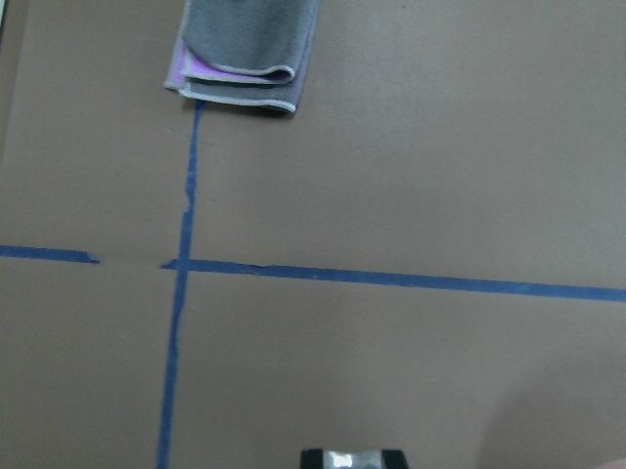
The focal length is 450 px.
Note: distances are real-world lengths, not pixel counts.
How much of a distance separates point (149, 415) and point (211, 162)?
21.9 centimetres

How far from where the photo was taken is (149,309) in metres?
0.384

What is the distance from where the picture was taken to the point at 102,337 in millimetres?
384

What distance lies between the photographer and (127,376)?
37.8 centimetres

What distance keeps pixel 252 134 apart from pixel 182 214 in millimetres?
93

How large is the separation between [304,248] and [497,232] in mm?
160

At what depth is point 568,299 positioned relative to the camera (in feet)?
1.186

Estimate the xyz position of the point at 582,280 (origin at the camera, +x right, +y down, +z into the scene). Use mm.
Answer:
(216, 39, 363)

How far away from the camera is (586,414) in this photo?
0.349 m

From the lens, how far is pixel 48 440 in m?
0.375

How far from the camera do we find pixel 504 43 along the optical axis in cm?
39.4

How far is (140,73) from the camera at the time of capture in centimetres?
41.3

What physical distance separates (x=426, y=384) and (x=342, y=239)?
0.440 ft

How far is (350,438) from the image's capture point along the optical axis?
359 mm

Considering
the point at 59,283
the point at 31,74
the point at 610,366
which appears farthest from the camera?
the point at 31,74

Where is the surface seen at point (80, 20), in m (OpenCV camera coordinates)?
(-0.220, -0.201, 0.425)

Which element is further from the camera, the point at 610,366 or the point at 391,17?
the point at 391,17

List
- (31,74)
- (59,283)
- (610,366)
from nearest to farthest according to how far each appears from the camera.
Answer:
(610,366)
(59,283)
(31,74)

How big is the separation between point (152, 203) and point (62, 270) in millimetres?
97

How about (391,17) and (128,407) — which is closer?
(128,407)

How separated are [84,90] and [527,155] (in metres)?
0.397

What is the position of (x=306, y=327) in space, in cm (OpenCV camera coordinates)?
(-0.6, 7.8, 37.3)
